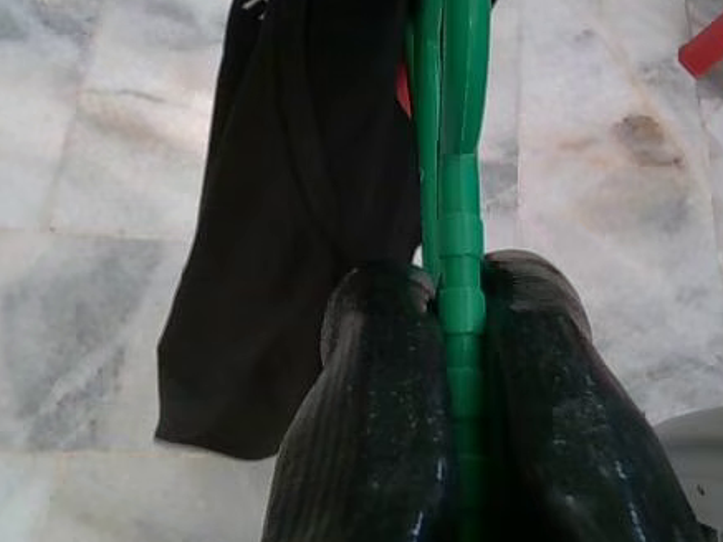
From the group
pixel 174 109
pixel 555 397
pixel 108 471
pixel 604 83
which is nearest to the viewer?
pixel 555 397

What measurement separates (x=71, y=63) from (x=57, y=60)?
0.018m

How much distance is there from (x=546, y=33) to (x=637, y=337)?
49.4 centimetres

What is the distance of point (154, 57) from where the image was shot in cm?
87.9

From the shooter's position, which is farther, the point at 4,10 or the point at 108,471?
the point at 4,10

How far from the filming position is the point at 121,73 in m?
0.863

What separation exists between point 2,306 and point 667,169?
0.905m

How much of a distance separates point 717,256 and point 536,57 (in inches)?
15.87

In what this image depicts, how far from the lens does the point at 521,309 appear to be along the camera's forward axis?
0.072 meters

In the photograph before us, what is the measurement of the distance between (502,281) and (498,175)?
0.877 meters

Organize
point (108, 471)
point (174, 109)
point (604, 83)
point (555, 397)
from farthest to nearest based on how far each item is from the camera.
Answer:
point (604, 83)
point (174, 109)
point (108, 471)
point (555, 397)

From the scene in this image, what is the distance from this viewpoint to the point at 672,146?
1.002m

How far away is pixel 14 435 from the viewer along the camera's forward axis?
703 millimetres

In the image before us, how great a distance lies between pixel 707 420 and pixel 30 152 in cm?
76.5

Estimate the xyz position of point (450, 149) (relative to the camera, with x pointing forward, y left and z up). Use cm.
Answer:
(8.3, -1.1, 1.5)

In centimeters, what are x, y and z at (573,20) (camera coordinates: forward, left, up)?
(104.8, -34.3, 40.4)

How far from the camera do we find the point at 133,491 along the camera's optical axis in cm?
70.5

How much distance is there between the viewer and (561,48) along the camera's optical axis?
102.3cm

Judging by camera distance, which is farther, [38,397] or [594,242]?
[594,242]

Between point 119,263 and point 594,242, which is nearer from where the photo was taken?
point 119,263

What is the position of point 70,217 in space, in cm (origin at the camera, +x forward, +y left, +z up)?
(78.9, 33.4, 6.2)

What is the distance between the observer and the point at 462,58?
82mm

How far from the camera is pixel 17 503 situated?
68.3 centimetres
